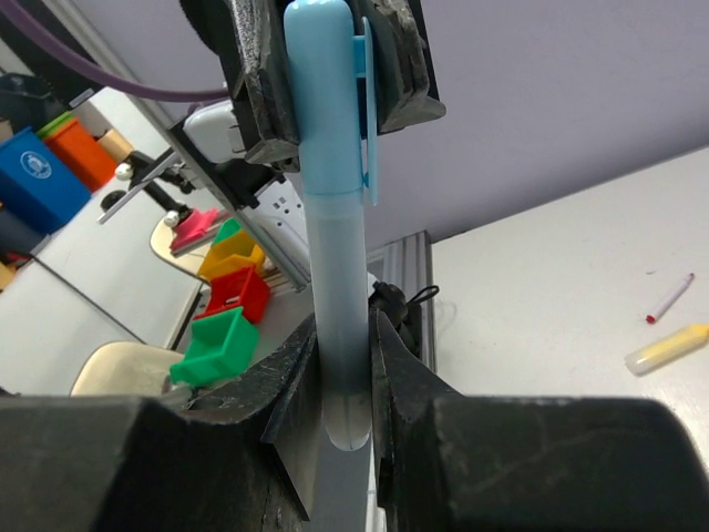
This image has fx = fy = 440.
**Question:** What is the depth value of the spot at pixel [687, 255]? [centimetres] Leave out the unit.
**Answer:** 57

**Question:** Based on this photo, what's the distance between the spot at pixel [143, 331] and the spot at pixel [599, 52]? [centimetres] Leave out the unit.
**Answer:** 257

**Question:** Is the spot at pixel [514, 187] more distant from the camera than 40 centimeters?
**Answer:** yes

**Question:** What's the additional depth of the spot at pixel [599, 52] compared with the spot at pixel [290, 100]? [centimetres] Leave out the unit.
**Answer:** 56

